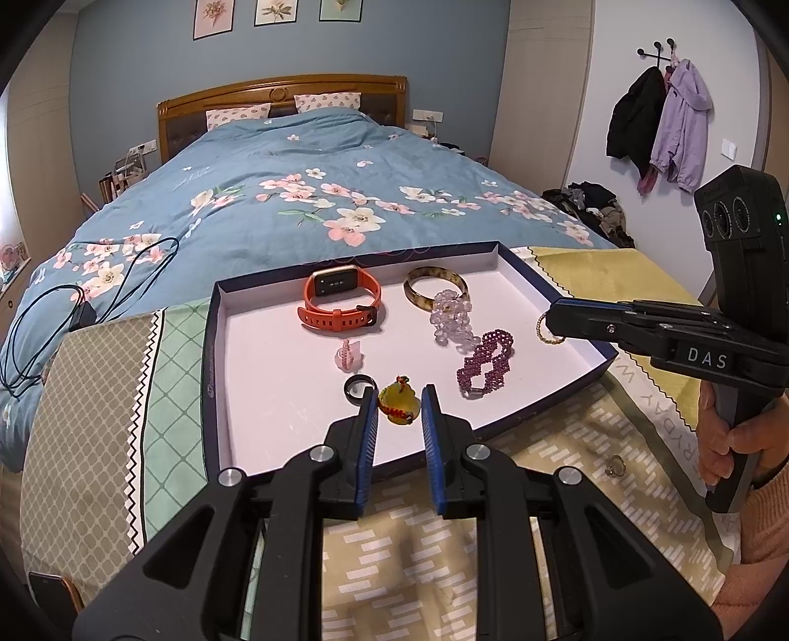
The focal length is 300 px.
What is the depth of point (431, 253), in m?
0.30
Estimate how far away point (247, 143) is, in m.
1.22
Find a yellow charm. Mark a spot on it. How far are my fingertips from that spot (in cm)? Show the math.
Where the fingertips would meet: pixel (397, 397), depth ≈ 13.1 cm
Yellow charm: pixel (398, 401), depth ≈ 12.5 cm
Ahead = object depth − fingertip depth = 12.5 − 13.1 = -0.6 cm
Right of the fingertips ≈ 0.1 cm
Down from the fingertips ≈ 0.0 cm
Distance = √(ahead² + right² + down²) = √((-0.6)² + 0.1² + 0.0²) = 0.6 cm
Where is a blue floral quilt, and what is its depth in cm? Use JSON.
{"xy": [321, 183], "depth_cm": 72.7}
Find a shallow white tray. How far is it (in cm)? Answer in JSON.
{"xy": [272, 381], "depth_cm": 19.8}
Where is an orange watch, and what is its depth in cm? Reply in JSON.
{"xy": [338, 279], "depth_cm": 26.6}
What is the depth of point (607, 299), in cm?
32.1
